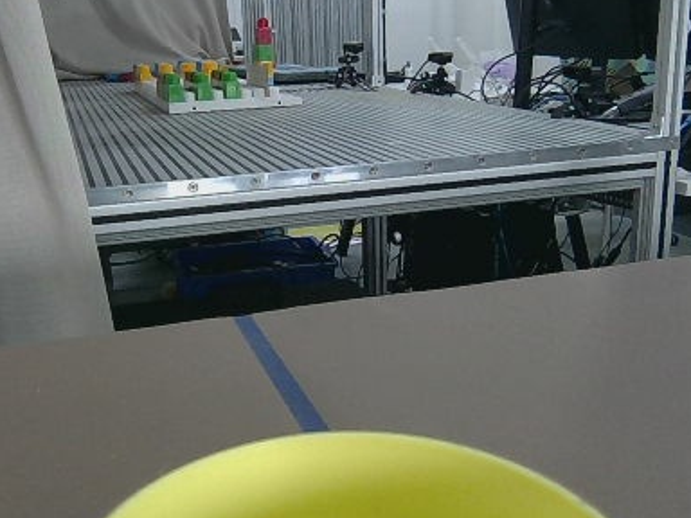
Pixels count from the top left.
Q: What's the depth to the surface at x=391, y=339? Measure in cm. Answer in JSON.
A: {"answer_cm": 43.0}
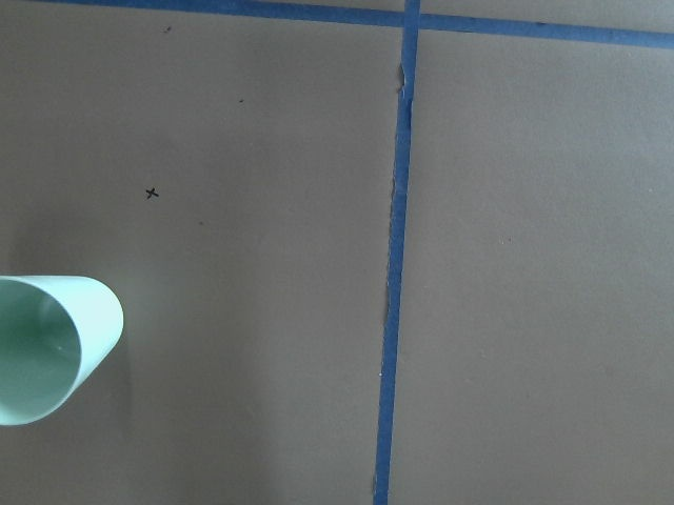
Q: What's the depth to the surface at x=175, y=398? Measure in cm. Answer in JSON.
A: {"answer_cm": 33.2}
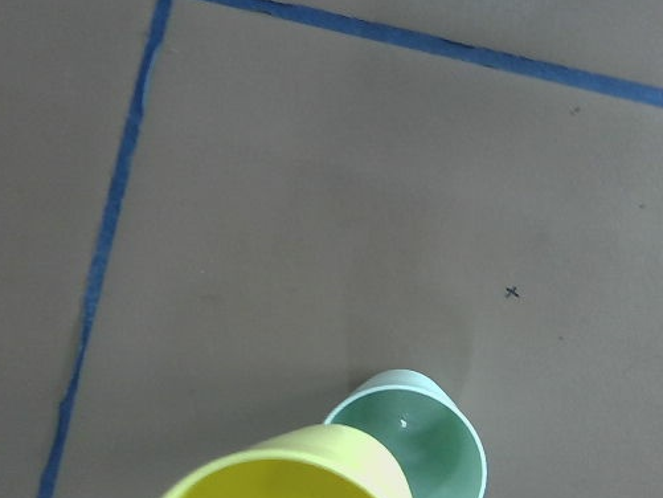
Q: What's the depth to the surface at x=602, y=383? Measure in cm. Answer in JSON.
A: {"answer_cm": 33.3}
